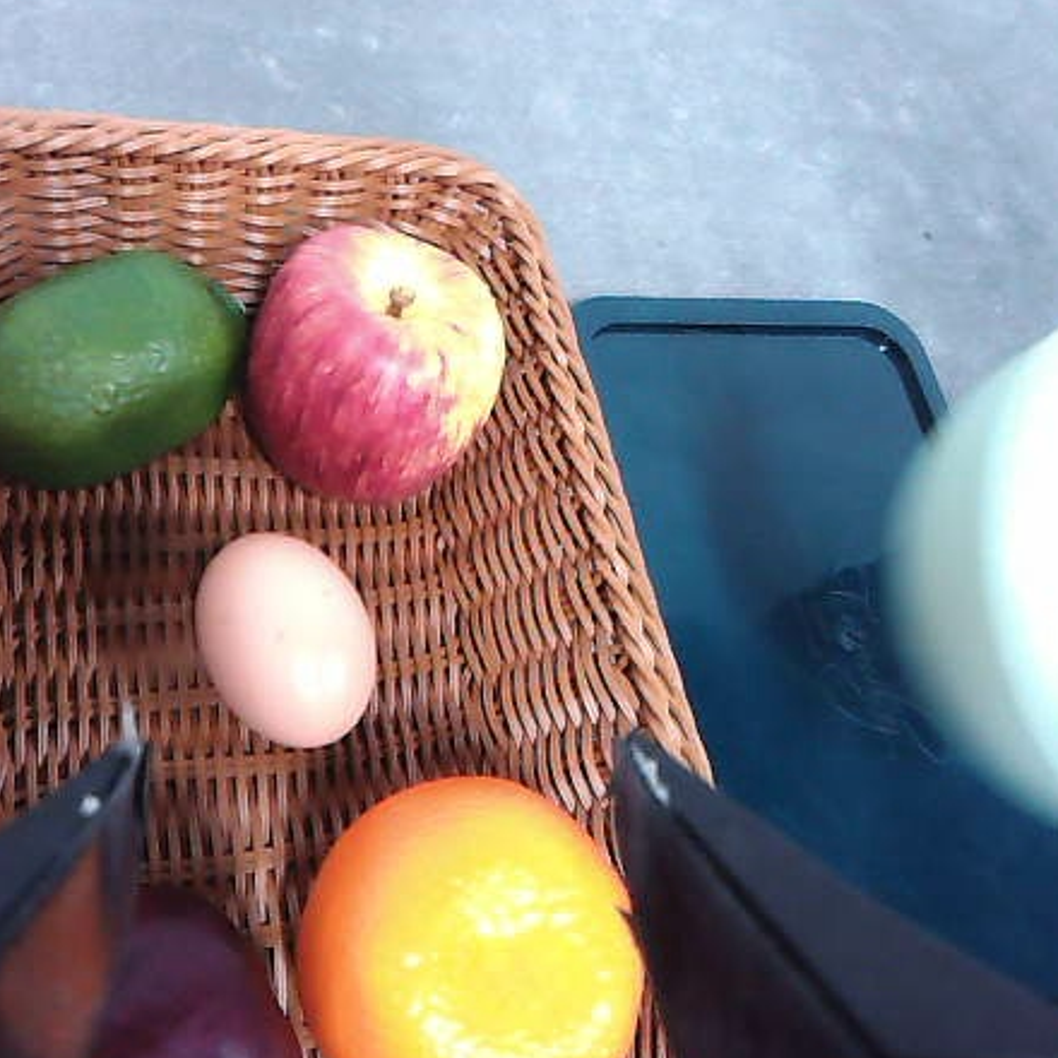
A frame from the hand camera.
Would pulling the green fruit located at (x=97, y=366) to the left bring it closer to the centre of the photo? Format: JSON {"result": "no"}
If this image were projected onto a thin translucent screen, which side of the apple located at (x=376, y=359) would the green fruit located at (x=97, y=366) seem to be on, left or right, to someone standing behind the screen? Format: JSON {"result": "right"}
